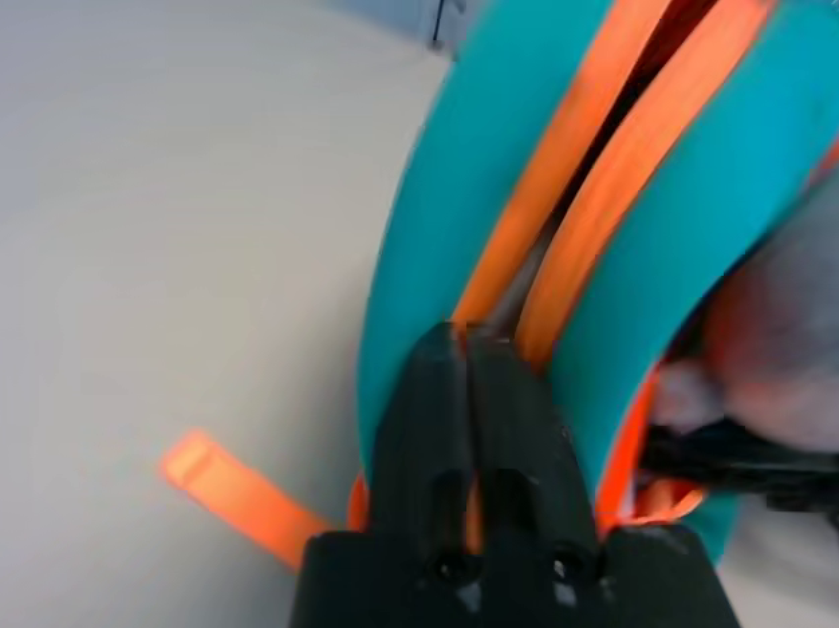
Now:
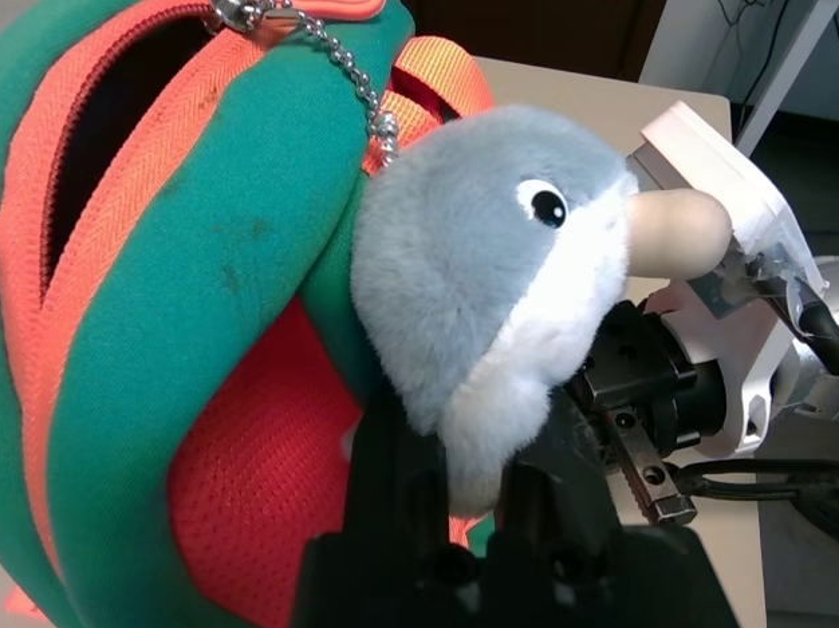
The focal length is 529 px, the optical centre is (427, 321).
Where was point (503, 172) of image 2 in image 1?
out of view
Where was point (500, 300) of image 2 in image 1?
out of view
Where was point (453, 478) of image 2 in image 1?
moved
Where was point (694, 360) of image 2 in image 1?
out of view
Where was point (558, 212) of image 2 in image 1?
out of view
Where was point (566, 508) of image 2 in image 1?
on the gripper
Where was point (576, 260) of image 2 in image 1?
out of view
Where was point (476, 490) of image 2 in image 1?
moved
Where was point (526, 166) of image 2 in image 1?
out of view
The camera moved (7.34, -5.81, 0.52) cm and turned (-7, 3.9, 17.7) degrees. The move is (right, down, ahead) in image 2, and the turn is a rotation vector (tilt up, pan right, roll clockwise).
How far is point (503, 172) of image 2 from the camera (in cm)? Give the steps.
In image 1: out of view, so can't triangulate
Depth by eye ≈ 8.2 cm
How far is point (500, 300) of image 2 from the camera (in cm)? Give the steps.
In image 1: out of view, so can't triangulate
Depth by eye ≈ 7.9 cm
